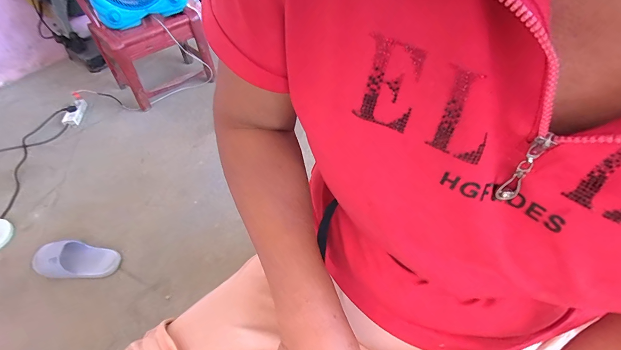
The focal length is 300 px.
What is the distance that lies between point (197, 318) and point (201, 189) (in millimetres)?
720

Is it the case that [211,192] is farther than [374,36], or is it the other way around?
[211,192]

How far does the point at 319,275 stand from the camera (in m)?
0.272

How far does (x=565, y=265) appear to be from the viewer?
175mm

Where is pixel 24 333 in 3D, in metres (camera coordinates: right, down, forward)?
(-0.682, 0.378, 0.722)

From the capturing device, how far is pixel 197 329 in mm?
359

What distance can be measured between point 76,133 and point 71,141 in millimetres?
37

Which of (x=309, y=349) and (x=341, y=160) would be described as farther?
(x=309, y=349)

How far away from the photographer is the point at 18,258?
87.9 centimetres

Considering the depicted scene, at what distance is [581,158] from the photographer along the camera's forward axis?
5.85 inches

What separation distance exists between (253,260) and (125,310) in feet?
1.831

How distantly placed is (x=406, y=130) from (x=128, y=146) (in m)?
1.204

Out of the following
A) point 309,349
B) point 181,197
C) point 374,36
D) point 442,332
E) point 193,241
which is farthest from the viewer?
point 181,197

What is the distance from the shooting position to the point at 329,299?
0.267m

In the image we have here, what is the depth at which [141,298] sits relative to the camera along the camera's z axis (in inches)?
31.70

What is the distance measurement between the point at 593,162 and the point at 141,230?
1044 mm

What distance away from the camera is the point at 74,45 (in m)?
1.302

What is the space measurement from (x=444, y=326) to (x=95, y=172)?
46.39 inches

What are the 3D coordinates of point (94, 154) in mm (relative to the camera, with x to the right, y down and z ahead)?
(-791, -73, 1109)

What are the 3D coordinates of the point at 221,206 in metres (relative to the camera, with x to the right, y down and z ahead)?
(-0.295, 0.103, 0.999)

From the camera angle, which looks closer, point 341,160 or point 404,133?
point 404,133

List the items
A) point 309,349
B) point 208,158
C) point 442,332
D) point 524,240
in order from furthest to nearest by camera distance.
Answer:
point 208,158
point 442,332
point 309,349
point 524,240

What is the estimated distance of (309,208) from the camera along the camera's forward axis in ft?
0.989
